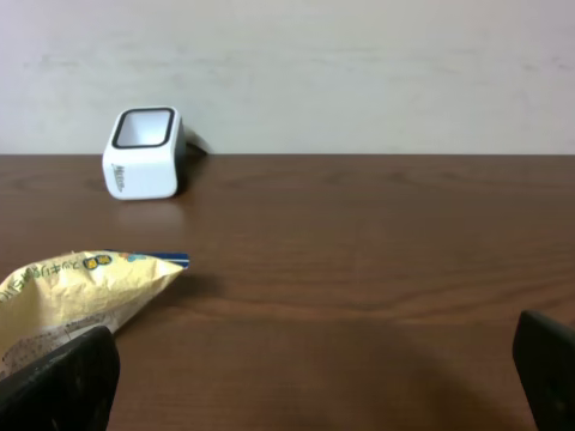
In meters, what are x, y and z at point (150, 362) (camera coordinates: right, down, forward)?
(-0.100, 0.108, 0.291)

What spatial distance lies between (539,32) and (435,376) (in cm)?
46.9

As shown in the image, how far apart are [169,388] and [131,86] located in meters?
0.458

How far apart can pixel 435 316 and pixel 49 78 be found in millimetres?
611

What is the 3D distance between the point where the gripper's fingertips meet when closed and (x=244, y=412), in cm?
18.6

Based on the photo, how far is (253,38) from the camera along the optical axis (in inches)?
20.59

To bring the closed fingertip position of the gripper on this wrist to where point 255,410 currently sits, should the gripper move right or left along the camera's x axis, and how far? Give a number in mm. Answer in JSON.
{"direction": "left", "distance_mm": 25}

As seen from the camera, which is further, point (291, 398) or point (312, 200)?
point (312, 200)

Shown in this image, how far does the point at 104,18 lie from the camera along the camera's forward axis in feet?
1.740

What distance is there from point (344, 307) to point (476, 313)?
0.108m

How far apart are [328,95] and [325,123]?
0.043m

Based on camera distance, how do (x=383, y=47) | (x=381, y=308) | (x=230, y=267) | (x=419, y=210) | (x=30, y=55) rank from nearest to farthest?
(x=381, y=308), (x=230, y=267), (x=419, y=210), (x=383, y=47), (x=30, y=55)

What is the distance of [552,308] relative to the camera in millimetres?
308

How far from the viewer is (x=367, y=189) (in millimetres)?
496

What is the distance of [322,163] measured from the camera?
572mm

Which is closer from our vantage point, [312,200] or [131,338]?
[131,338]

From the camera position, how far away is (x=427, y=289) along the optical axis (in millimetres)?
336

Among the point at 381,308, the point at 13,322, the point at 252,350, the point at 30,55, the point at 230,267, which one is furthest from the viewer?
the point at 30,55

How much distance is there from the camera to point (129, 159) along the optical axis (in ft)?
1.546

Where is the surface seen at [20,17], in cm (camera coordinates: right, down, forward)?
(-36.1, -27.0, 54.1)

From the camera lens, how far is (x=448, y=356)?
277mm

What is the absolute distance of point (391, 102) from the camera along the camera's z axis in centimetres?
54.9

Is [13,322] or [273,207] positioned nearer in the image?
[13,322]

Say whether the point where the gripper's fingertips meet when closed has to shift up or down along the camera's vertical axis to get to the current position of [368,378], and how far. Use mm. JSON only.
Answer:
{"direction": "down", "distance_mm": 79}

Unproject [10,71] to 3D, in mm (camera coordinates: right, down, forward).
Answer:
(-404, -211, 582)

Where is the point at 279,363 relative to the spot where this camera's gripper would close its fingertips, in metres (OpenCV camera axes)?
(-0.010, 0.073, 0.188)

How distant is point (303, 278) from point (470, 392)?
0.162 m
